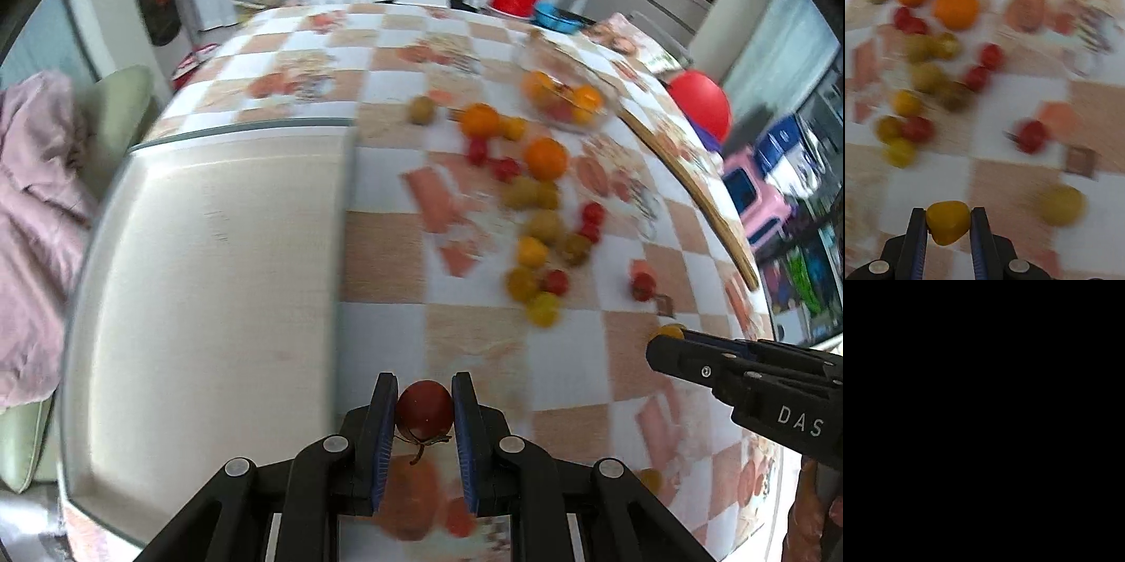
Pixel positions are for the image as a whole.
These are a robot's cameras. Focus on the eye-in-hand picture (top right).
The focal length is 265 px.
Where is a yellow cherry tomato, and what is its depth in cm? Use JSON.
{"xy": [948, 222], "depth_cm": 10.7}
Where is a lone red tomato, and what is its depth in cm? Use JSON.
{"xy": [1033, 136], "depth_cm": 15.8}
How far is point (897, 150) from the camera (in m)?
0.188
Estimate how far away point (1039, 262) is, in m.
0.154
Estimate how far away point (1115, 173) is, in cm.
15.1
